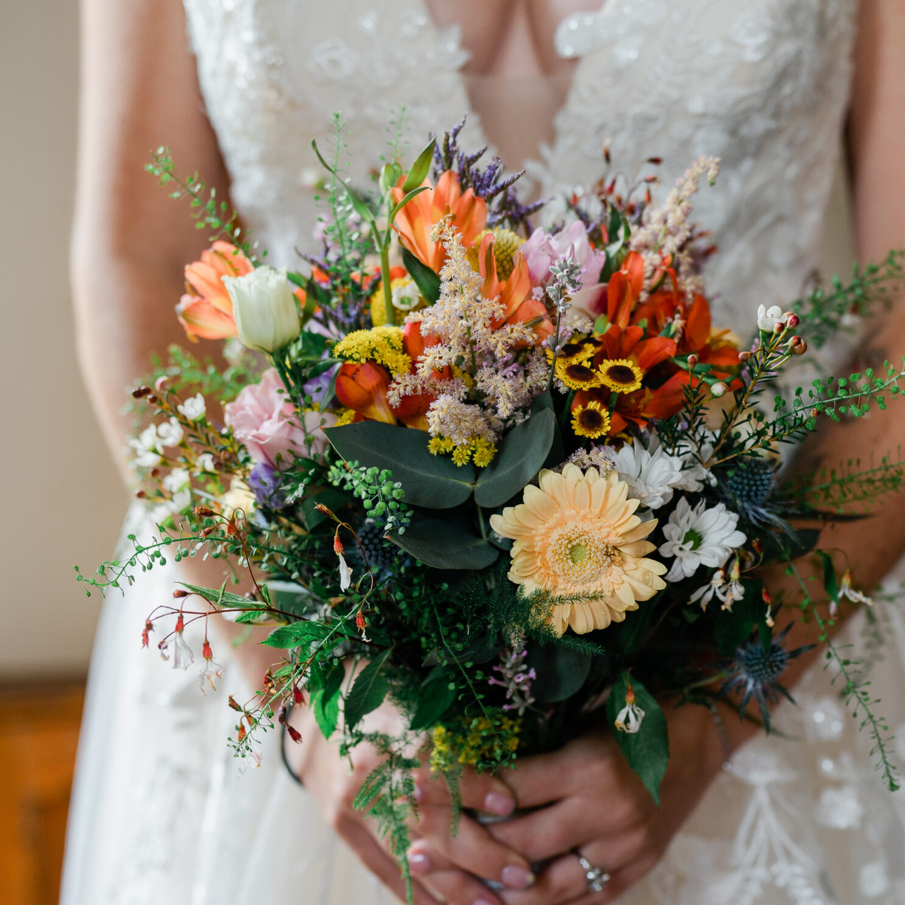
From where this photo was taken, how far away is the bridal bouquet seen at (496,495)? (Unit: centimeters) Just the number.
Answer: 53.7
How far does point (507,457) lie from the point of view of this shot? (Unit: centimeters) Just the number.
Answer: 54.0
Is point (762,530) more than 80 cm from where the picture was taken? Reply YES or NO.
Answer: NO
Which of point (613,305) and point (593,97) is at the greater distance from the camera?
Answer: point (593,97)
Report the point-to-point distance between point (593,97) and the bridal bouquet seen at (496,495). (Unit: centimeters) Just the number.
Answer: 39.2
